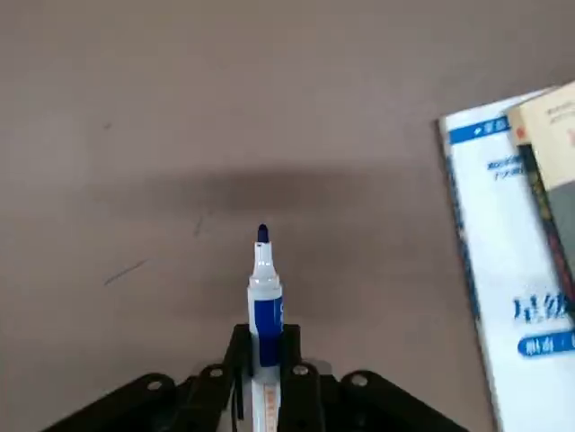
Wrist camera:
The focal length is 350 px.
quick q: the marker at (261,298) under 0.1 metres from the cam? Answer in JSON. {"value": false}
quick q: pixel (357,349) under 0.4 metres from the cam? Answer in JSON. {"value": true}
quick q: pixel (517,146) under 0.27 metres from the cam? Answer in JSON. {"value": true}
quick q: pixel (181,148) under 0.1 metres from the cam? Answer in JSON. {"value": false}
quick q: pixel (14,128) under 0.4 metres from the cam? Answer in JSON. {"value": true}
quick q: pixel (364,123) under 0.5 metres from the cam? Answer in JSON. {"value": true}
